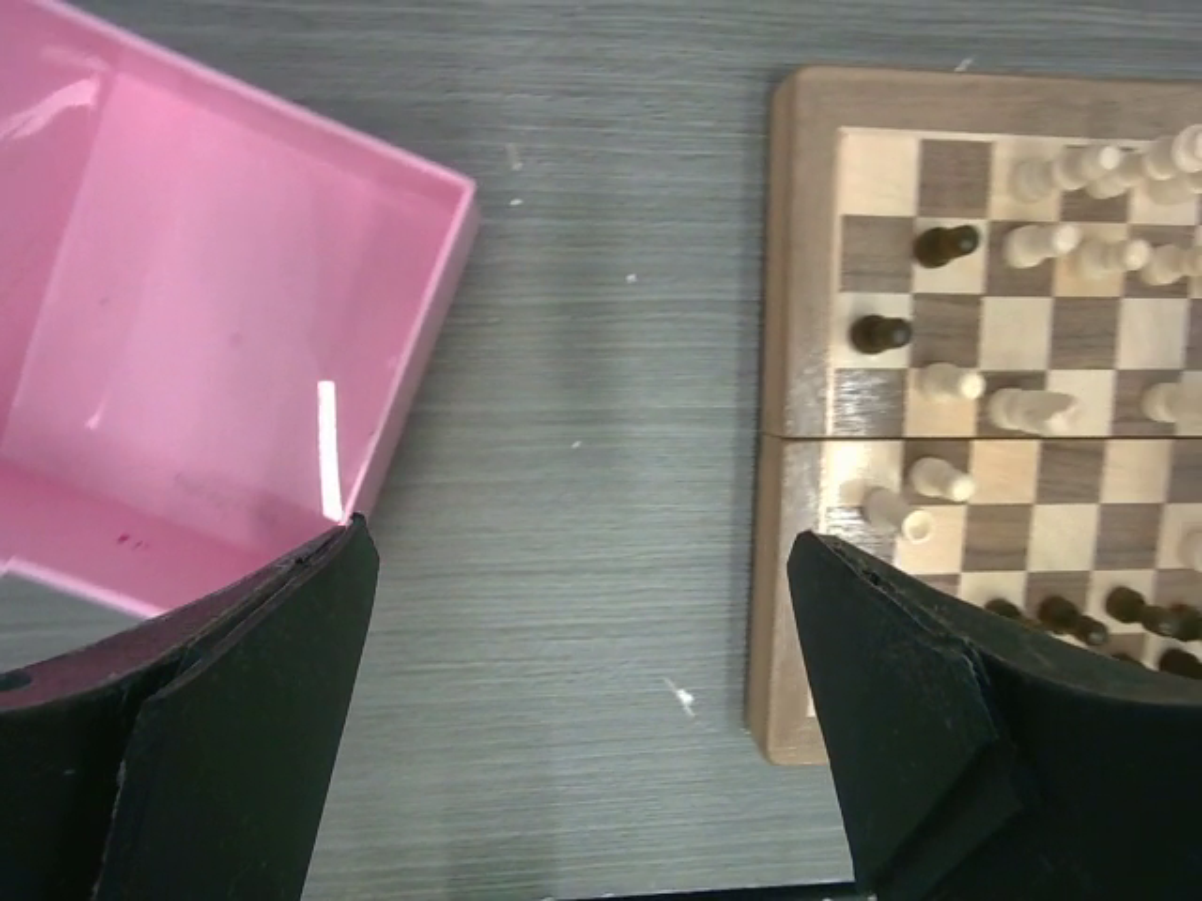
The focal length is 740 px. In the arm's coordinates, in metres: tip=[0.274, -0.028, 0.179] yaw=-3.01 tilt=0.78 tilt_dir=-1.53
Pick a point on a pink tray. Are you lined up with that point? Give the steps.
Pink tray: at (190, 376)
Where the gripper would land if lowered straight down: (554, 457)
Error right in the image ≈ -0.144 m
Error up in the image ≈ 0.034 m
Image right, in the arm's axes = (cos(yaw), sin(yaw)) = (cos(-3.01), sin(-3.01)) = (-0.991, -0.131)
Image up, in the arm's axes = (-sin(yaw), cos(yaw)) = (0.131, -0.991)
Move = error right × image right + error up × image up = -0.144 × (-0.991, -0.131) + 0.034 × (0.131, -0.991) = (0.147, -0.015) m
New position = tip + move = (0.274, -0.028) + (0.147, -0.015) = (0.421, -0.043) m
Distance to move = √(0.147² + (-0.015)²) = 0.148 m
Lined up (within 0.02 m)? 0.148 ≥ 0.02, so no
